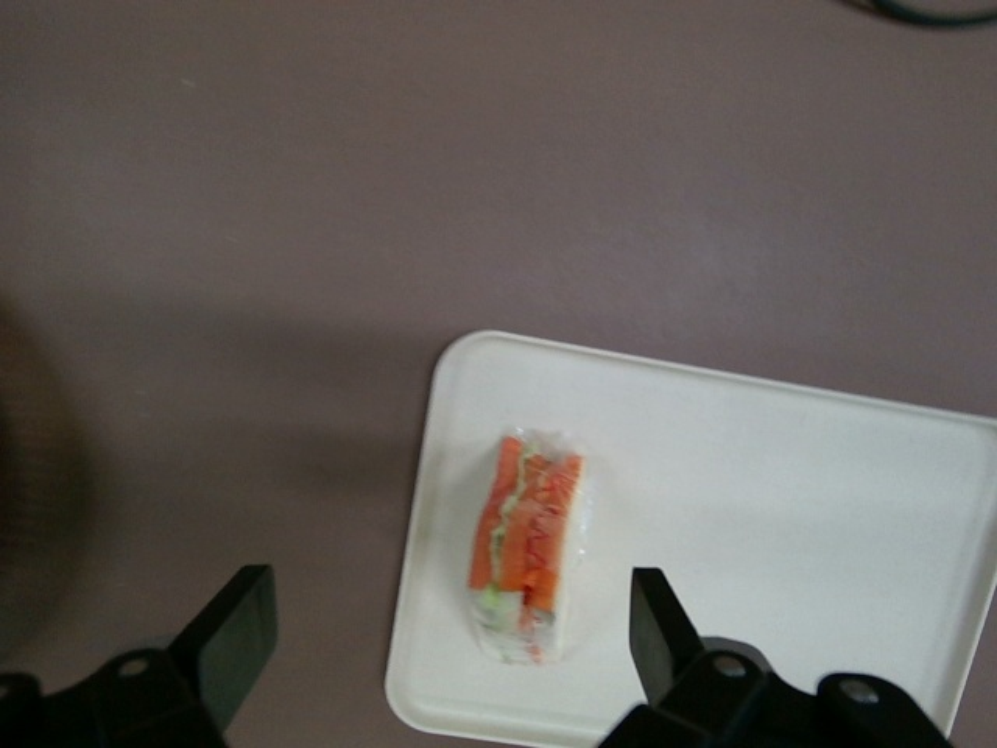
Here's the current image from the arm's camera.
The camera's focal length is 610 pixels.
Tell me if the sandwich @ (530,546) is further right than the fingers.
Yes
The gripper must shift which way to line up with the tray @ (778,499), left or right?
Should be right.
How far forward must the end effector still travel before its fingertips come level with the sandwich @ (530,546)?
Roughly 6.8 in ahead of the tips.
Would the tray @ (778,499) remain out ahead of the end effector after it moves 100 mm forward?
Yes
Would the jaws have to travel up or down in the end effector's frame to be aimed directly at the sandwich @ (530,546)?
Move down.
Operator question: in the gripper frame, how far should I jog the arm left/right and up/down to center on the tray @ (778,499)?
Go 7.4 in to the right and 2.3 in down.
